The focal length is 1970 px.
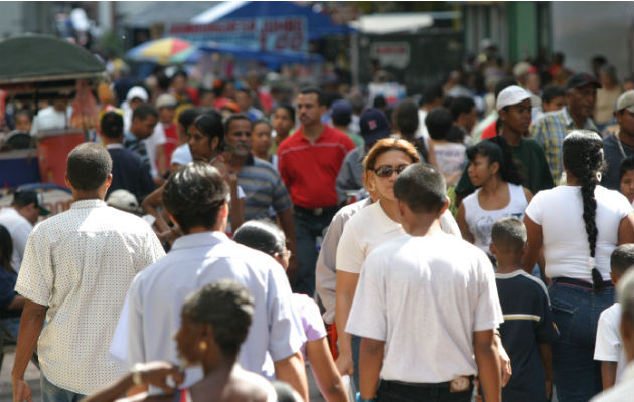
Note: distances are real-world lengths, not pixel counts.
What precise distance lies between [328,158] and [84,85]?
2.56 meters

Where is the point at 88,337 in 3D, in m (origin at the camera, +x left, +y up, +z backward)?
(1.07, -0.64, -9.17)

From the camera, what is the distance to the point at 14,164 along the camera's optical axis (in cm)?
1819

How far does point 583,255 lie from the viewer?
1137cm

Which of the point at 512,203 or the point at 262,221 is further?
the point at 512,203

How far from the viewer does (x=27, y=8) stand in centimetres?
4537

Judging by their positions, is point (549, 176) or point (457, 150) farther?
point (457, 150)

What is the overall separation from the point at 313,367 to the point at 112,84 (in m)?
25.4

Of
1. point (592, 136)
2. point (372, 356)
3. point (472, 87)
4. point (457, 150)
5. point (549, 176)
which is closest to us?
point (372, 356)

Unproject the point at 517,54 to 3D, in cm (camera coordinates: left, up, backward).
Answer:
(-544, 397, -5331)

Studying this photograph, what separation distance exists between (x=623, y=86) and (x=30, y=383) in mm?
15285

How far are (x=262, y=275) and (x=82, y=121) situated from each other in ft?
40.0

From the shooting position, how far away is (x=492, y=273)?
828cm

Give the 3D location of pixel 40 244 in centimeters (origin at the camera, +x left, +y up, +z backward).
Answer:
(129, -20, -917)

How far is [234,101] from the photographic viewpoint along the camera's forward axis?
112ft

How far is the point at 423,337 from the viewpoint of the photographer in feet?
26.2

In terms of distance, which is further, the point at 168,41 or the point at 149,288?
the point at 168,41

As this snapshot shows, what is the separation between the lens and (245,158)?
52.3 feet

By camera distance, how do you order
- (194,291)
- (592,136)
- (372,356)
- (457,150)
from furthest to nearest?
(457,150)
(592,136)
(372,356)
(194,291)

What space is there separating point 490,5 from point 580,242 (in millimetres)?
48937

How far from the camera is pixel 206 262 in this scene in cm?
701

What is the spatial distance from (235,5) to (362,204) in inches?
1510

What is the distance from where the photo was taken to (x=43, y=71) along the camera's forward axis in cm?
1747
